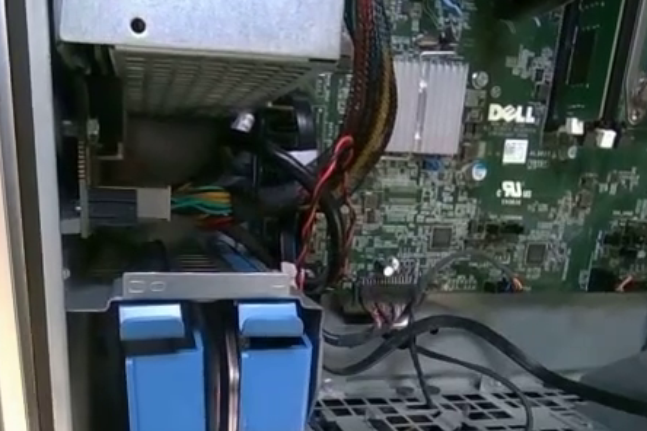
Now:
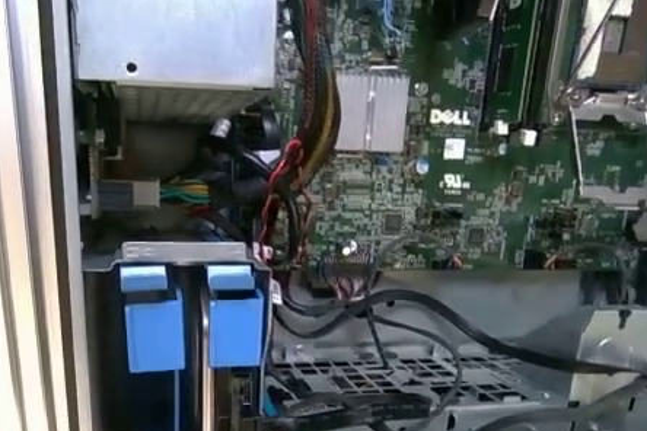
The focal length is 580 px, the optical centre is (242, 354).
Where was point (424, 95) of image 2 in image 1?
[483, 87]
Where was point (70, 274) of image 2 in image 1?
[48, 312]
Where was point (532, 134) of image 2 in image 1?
[610, 134]
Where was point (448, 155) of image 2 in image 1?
[507, 158]
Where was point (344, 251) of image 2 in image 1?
[386, 271]
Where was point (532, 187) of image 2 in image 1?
[603, 196]
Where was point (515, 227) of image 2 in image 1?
[580, 244]
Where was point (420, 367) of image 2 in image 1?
[469, 406]
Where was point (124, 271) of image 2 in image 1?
[125, 312]
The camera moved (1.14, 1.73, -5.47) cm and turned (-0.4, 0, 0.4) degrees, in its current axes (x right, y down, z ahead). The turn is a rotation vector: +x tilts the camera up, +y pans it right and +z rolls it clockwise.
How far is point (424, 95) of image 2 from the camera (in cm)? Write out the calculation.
Match in image 1: (483, 87)
Lens distortion: small
Corrected for the turn = (483, 87) rotated by (0.4, 0, -0.4) degrees = (482, 80)
Shift in x = 482 - 424 = 58 px
Pixels from centre = 482 - 242 = 240 px
Depth = (focal length · move right - pixels from centre · move ahead) / shift = (580 · 1.14 - 240 · (-5.47)) / 58 = (661.2 - (-1312.8)) / 58 = 1974 / 58 = 34.0 cm
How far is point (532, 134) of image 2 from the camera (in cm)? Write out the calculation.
Match in image 1: (610, 134)
Lens distortion: small
Corrected for the turn = (610, 134) rotated by (0.4, 0, -0.4) degrees = (609, 127)
Shift in x = 609 - 532 = 77 px
Pixels from centre = 609 - 242 = 367 px
Depth = (focal length · move right - pixels from centre · move ahead) / shift = (580 · 1.14 - 367 · (-5.47)) / 77 = (661.2 - (-2007.49)) / 77 = 2668.69 / 77 = 34.7 cm
